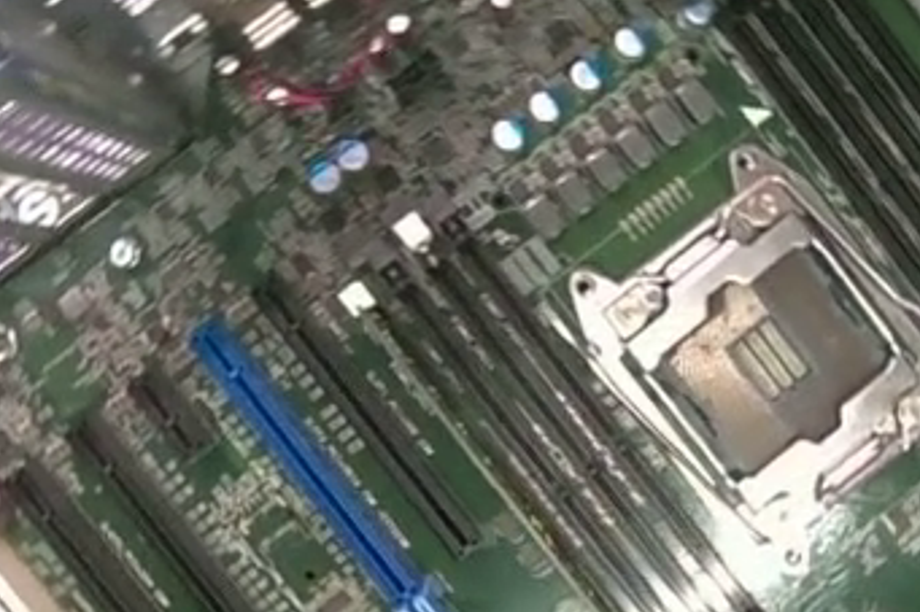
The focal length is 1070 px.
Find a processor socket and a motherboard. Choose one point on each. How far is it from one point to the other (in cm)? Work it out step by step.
Processor socket: at (762, 346), depth ≈ 29.3 cm
Motherboard: at (659, 319), depth ≈ 28.6 cm
Difference in the image plane ≈ 3.0 cm
Depth difference = 29.3 − 28.6 = 0.7 cm
Total distance = √(difference in the image plane² + depth difference²) = √(3.0² + 0.7²) = 3.1 cm
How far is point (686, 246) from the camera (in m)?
0.292
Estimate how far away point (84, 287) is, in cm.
28.7
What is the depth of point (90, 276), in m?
0.287
